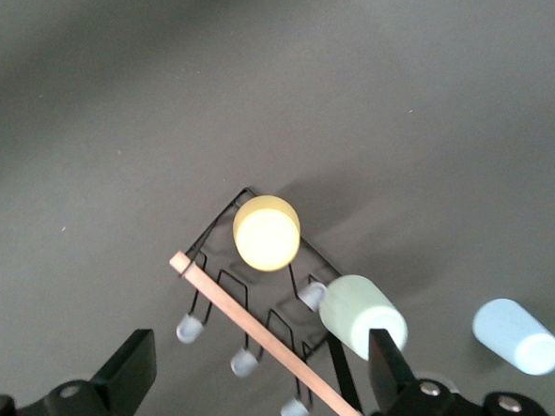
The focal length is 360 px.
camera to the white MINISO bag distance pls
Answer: This image doesn't seem to have a white MINISO bag in it.
If I'm looking through this camera, how far away is the light blue cup?
Answer: It's roughly 43.7 cm from the lens.
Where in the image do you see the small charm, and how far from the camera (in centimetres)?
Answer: I can't see the small charm here.
